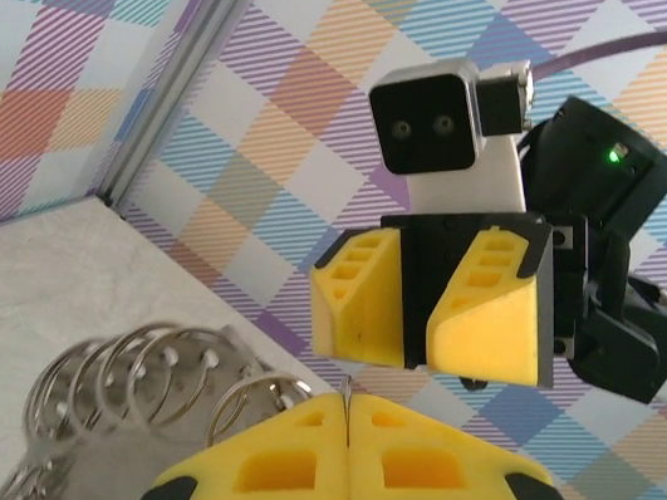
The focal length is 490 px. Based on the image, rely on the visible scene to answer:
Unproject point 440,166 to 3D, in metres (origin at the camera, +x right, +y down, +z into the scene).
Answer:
(0.046, -0.036, 0.209)

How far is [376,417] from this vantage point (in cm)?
8.2

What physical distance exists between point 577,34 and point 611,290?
440 mm

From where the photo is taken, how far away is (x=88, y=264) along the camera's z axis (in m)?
0.59

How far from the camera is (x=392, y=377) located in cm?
76.3

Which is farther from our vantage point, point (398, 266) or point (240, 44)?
point (240, 44)

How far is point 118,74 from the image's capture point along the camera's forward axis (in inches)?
23.06

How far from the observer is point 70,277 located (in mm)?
563

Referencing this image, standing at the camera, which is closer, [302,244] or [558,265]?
[558,265]

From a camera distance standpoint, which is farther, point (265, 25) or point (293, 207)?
point (293, 207)

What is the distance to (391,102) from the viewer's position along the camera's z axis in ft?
0.67

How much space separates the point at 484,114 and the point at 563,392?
63.8 centimetres

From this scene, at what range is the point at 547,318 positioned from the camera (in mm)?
155

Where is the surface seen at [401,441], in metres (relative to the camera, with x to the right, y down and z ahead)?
(0.010, 0.028, 0.073)

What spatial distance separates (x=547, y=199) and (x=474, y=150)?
7.9 centimetres

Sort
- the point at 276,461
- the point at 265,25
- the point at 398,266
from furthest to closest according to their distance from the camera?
the point at 265,25 → the point at 398,266 → the point at 276,461

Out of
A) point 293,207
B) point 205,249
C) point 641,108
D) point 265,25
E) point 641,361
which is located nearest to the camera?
point 641,361

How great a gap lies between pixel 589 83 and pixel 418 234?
1.642ft

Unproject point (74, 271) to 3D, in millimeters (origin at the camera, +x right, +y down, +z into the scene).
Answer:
(-297, 25, 570)

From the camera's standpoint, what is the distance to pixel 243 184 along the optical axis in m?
0.72

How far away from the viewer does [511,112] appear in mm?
191

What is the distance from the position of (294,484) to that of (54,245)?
1.981 ft

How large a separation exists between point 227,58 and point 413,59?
254 mm
